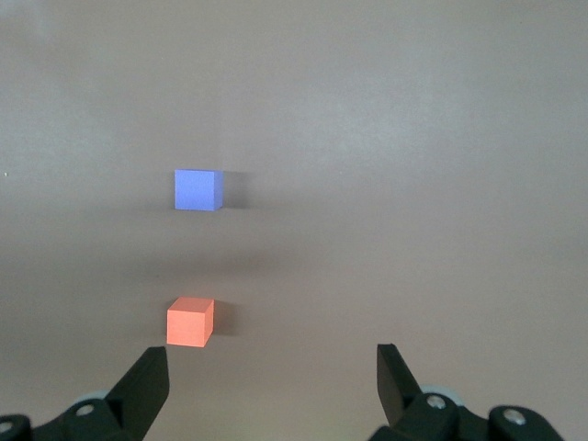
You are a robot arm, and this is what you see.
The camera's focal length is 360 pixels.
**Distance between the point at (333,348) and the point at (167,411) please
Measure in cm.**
34.0 centimetres.

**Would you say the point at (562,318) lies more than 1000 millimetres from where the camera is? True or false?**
False.

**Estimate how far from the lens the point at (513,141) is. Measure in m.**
0.565 metres.

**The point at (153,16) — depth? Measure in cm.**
54.6 centimetres.

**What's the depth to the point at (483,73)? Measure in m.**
0.548 metres.

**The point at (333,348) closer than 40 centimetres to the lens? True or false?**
False.

